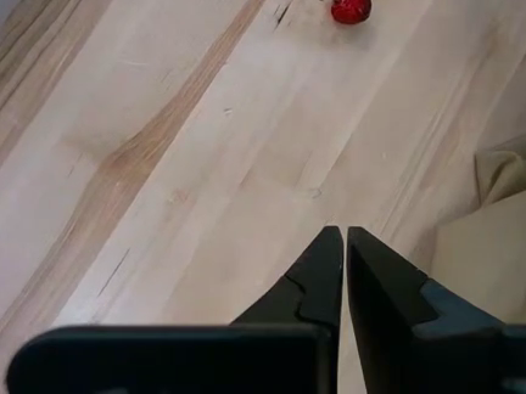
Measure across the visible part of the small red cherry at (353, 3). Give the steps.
Real size ≈ 2.3 cm
Endpoints: (331, 9), (370, 0)
Size in the image = √((370 - 331)² + (9 - 0)²) = 40 px
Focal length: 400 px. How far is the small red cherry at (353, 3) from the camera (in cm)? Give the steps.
Depth = focal length × real size / size in the image = 400 × 2.3 / 40 = 23.0 cm
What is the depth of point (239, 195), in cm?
22.5
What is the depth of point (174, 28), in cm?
20.2
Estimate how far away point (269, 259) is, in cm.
23.6
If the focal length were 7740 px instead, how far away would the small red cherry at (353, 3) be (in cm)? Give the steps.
Depth = focal length × real size / size in the image = 7740 × 2.3 / 40 = 445.1 cm
